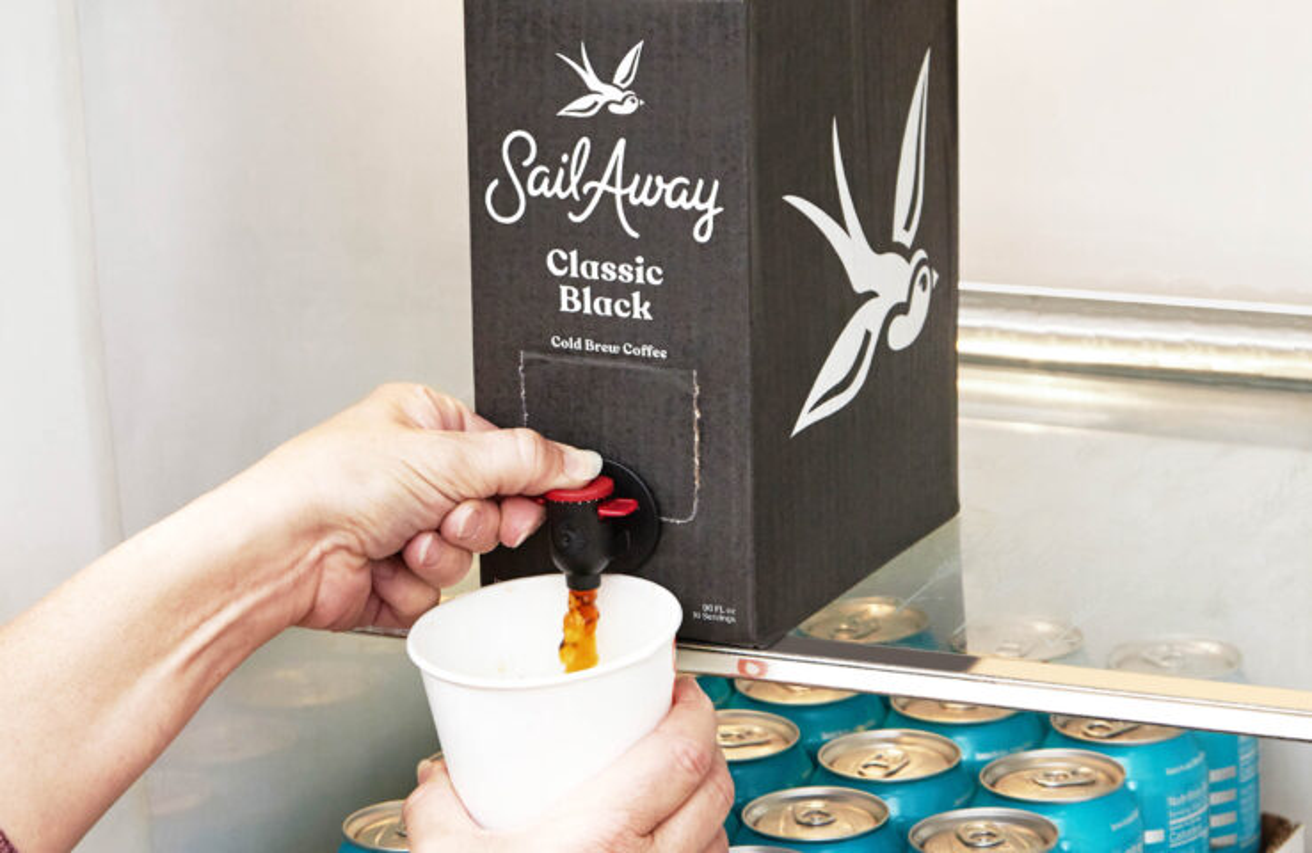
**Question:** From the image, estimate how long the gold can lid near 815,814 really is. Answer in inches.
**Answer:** 2.2 inches

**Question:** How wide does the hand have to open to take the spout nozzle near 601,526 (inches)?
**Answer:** 1.4 inches

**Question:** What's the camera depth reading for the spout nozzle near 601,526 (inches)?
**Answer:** 31.2 inches

